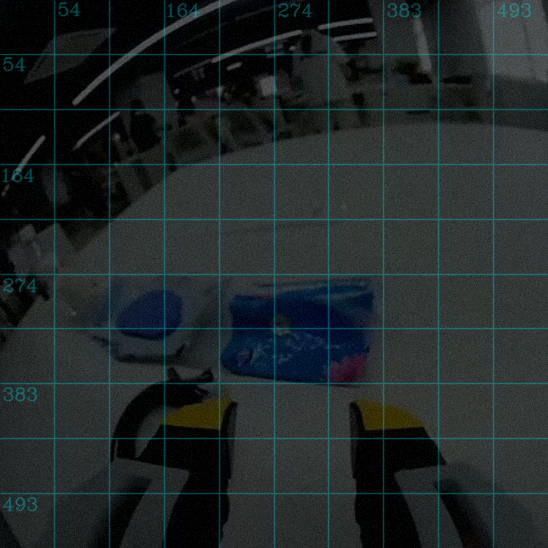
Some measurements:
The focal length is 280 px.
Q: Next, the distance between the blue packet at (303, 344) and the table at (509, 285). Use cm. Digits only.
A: 20.7
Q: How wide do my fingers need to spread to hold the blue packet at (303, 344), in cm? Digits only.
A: 8.2
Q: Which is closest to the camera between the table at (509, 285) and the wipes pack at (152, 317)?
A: table
